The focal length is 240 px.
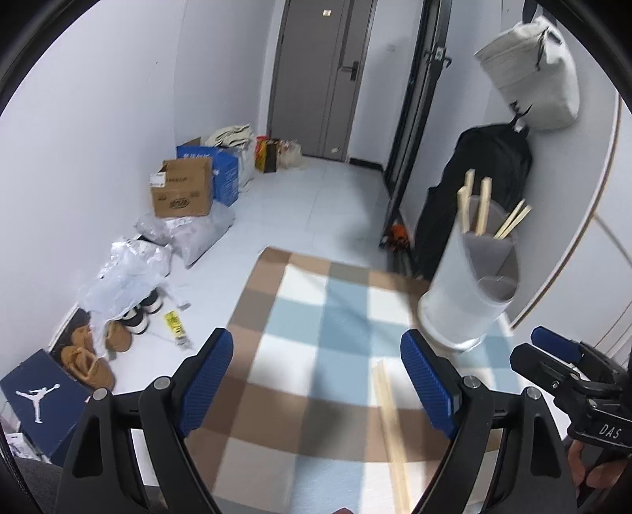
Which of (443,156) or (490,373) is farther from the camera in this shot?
(443,156)

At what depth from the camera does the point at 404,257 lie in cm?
111.5

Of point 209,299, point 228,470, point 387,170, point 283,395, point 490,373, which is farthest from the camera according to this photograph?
point 387,170

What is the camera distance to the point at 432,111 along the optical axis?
1007 millimetres

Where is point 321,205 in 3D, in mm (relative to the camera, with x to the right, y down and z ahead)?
(41, -406, 1478)

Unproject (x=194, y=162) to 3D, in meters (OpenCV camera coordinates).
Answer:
(-0.541, -0.481, 0.917)

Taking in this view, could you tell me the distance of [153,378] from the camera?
21.42 inches

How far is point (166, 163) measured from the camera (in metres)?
0.901

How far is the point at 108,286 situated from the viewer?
561 mm

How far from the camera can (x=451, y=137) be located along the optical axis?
2.664 ft

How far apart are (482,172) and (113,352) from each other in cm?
112.6

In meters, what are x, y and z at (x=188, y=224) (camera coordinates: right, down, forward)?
(-0.530, -0.193, 0.911)

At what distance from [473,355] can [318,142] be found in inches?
95.75

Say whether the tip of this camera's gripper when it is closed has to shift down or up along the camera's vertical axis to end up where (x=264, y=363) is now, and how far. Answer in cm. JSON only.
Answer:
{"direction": "down", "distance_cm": 6.4}

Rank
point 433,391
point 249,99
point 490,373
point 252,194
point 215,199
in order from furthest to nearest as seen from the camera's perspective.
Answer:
point 249,99 → point 252,194 → point 215,199 → point 490,373 → point 433,391

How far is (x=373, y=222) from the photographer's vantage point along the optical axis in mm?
1405

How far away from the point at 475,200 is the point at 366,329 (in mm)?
221

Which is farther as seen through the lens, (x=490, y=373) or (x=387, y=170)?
(x=387, y=170)

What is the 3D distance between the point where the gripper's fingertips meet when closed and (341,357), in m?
0.150

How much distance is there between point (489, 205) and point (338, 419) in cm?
31.8

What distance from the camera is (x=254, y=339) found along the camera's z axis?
26.2 cm

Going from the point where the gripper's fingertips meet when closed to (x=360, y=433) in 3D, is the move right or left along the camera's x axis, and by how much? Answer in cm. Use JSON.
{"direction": "right", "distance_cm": 4.4}

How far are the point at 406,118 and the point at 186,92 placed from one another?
1710mm

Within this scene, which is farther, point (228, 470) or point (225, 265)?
point (225, 265)

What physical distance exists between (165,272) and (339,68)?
224.5cm

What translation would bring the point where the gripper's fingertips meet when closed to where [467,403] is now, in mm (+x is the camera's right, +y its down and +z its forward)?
(50, 9, -71)

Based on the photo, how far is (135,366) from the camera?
552 mm
